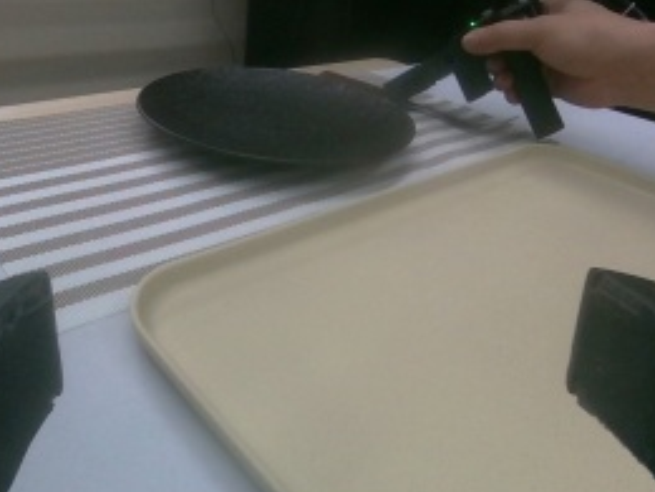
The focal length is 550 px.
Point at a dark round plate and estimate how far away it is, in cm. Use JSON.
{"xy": [278, 114], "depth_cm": 44.8}
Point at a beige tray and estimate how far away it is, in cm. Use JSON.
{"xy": [358, 336], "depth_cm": 23.6}
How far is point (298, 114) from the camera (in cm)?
45.1
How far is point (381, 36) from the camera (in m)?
1.442
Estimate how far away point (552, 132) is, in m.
0.451
